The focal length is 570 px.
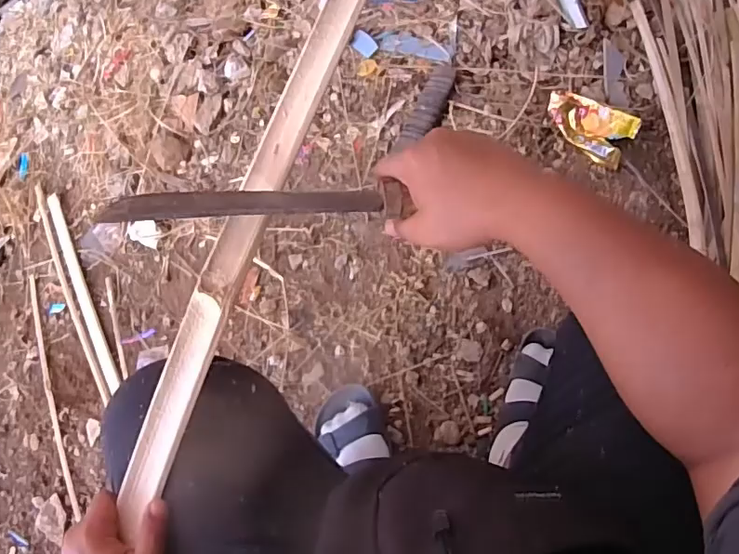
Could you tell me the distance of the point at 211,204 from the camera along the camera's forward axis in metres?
0.419

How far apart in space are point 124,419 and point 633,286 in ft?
1.314

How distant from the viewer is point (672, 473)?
1.167 ft

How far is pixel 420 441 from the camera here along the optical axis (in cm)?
78.1

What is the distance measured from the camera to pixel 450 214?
0.396m

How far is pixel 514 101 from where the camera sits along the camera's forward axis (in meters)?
0.894

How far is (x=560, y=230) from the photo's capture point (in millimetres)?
344

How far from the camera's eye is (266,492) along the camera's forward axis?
0.435 meters

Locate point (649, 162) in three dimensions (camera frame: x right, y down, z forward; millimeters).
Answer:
(444, -176, 812)

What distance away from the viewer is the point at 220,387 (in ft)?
1.548

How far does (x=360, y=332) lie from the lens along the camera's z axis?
85.2 cm

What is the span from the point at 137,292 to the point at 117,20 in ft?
2.136

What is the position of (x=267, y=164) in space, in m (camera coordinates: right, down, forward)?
(-0.080, -0.088, 0.438)

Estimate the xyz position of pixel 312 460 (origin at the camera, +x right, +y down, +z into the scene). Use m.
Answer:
(-0.048, 0.160, 0.478)
